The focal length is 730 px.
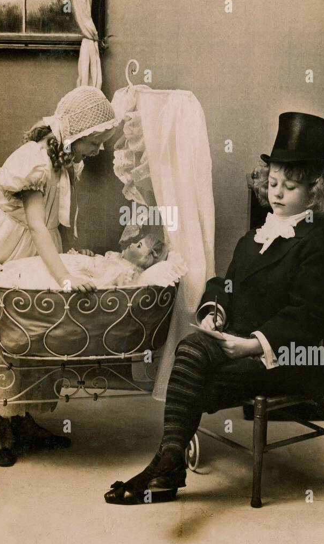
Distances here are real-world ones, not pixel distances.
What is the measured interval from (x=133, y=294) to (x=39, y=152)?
1.95 ft

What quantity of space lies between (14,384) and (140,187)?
837 millimetres

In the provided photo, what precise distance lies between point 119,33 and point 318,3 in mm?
721

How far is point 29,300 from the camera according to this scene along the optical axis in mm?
2276

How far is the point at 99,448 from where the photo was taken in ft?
8.58

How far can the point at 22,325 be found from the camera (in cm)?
231

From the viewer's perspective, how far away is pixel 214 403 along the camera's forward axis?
235 cm

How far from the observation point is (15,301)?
229 centimetres

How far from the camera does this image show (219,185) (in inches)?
108

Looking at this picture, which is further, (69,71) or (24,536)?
(69,71)

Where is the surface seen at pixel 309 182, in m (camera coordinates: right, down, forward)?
(0.50, -0.30, 2.43)

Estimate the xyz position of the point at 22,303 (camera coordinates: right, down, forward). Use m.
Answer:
(-0.44, 0.10, 2.29)

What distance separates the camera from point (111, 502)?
2315mm

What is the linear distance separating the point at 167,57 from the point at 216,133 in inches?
13.0

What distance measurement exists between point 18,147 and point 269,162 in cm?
91

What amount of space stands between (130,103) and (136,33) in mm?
279

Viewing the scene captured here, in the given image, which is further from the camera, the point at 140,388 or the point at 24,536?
the point at 140,388

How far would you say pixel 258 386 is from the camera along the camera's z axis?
236cm

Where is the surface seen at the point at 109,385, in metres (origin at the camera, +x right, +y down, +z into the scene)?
(-0.21, 0.44, 2.85)

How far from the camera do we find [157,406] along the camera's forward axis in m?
2.71
